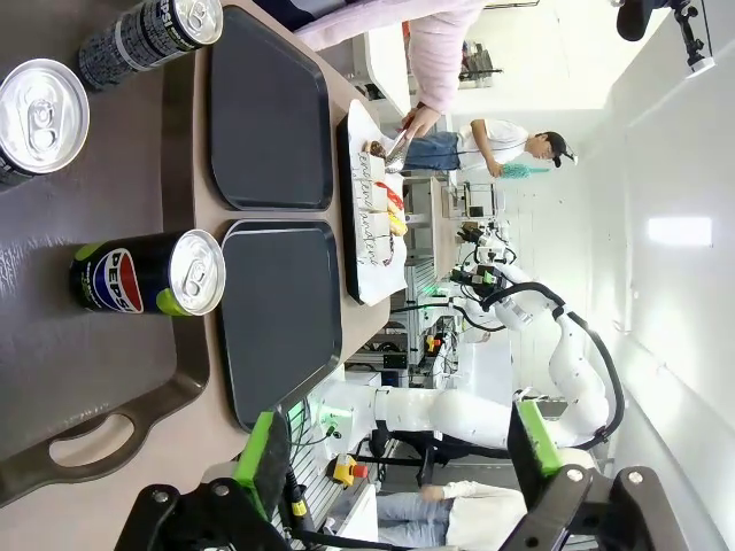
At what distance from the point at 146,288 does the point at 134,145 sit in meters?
0.171

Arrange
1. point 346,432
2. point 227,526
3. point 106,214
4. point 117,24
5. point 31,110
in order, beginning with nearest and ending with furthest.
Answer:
1. point 227,526
2. point 31,110
3. point 117,24
4. point 106,214
5. point 346,432

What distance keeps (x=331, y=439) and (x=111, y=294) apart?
0.867 metres

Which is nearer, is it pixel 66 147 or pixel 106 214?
pixel 66 147

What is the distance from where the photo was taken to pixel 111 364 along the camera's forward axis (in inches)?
11.34

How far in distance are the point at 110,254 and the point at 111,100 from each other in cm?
14.5

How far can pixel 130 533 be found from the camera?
77mm

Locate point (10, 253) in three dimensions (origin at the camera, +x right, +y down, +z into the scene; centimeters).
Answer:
(-22.8, -2.1, 20.5)

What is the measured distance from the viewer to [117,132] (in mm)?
288

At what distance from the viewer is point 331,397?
1028 mm

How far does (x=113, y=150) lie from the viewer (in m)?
0.288

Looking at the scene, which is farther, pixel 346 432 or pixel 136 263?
pixel 346 432

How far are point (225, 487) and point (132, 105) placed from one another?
0.328 metres

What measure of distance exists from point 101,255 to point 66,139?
95mm

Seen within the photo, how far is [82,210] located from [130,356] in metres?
0.125

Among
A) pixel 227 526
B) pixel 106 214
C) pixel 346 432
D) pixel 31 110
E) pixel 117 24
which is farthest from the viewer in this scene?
pixel 346 432

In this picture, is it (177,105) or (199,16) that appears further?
(177,105)

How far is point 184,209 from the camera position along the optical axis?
1.150 feet

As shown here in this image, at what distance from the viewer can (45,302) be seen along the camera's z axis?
231 mm

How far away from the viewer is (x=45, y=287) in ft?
0.758

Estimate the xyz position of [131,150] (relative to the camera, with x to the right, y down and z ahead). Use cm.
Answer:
(-19.4, -11.4, 30.7)

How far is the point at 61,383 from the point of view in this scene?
23.9 centimetres

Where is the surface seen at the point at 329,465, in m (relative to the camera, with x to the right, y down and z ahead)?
(-0.079, 0.478, 1.029)
